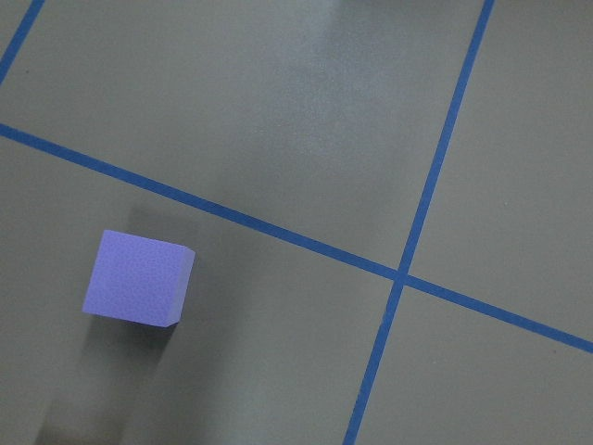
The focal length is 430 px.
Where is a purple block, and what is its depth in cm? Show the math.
Location: (141, 273)
Edge pixels: (129, 320), (148, 238)
Size in pixels = sqrt((148 - 129)^2 + (320 - 238)^2) = 84 px
Actual size: about 6.0 cm
Distance = focal length * actual size / size in pixels = 430 * 6.0 / 84 = 30.7 cm
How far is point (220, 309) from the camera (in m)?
0.374
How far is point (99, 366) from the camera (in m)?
0.356
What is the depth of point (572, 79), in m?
0.448
